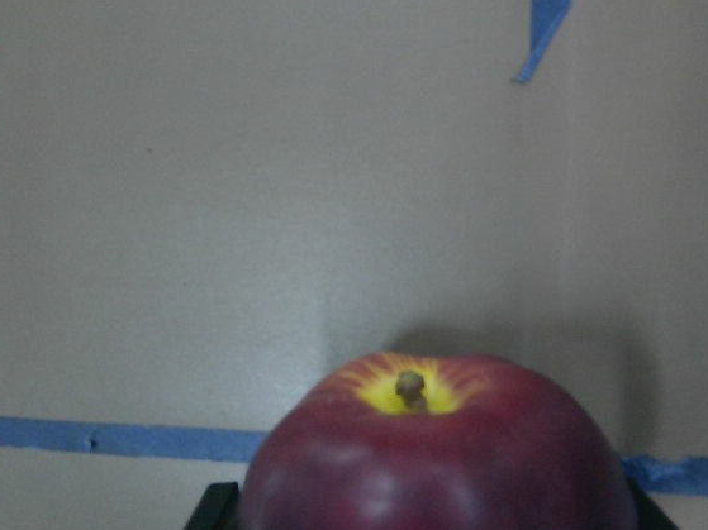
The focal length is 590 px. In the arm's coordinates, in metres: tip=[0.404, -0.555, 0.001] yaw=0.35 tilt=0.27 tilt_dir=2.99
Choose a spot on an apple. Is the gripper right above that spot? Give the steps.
Apple: at (433, 471)
Where the gripper would land: (417, 488)
Offset right in the picture ~ 0.013 m
Offset up in the picture ~ 0.021 m
Picture right, in the arm's axes = (cos(yaw), sin(yaw)) = (cos(0.35), sin(0.35)) = (0.939, 0.343)
Picture up, in the arm's axes = (-sin(yaw), cos(yaw)) = (-0.343, 0.939)
Move = offset right * picture right + offset up * picture up = 0.013 * (0.939, 0.343) + 0.021 * (-0.343, 0.939) = (0.005, 0.024) m
Goal = tip + move = (0.404, -0.555) + (0.005, 0.024) = (0.409, -0.531) m
Length of the move = sqrt(0.005**2 + 0.024**2) = 0.025 m
Lined up (within 0.02 m)? 0.025 >= 0.02, so no
